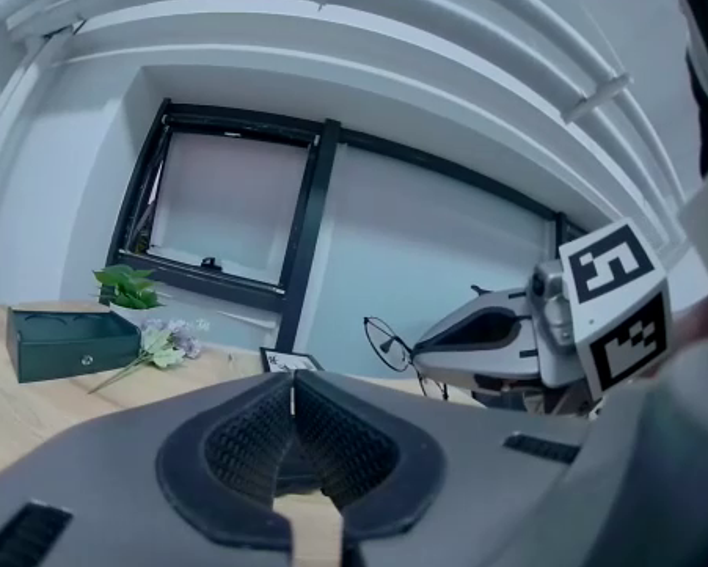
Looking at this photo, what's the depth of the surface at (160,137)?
32.0 inches
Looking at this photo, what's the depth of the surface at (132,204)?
31.0 inches
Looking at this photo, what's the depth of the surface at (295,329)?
39.4 inches
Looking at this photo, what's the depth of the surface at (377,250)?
47.2 inches
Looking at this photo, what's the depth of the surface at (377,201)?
46.8 inches
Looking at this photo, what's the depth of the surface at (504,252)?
56.1 inches
